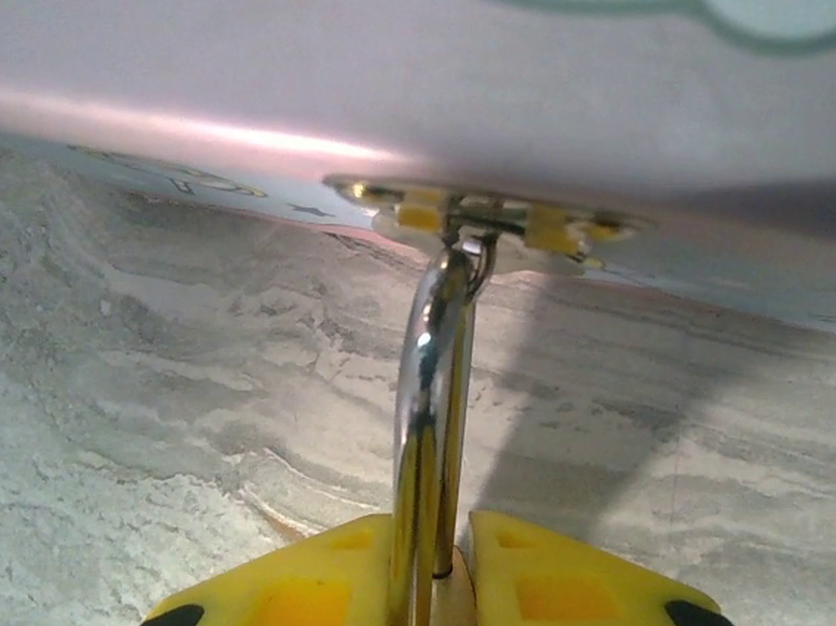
If the small hasp at column 481, row 217 were slid to the padlock at column 437, row 401, which way would it move in the image, down or up? Return JSON.
Answer: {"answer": "down"}
Moving the small hasp at column 481, row 217 toward the pastel cartoon tin at column 384, row 77: up or down, as seen in the picture? Return JSON.
Answer: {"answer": "up"}
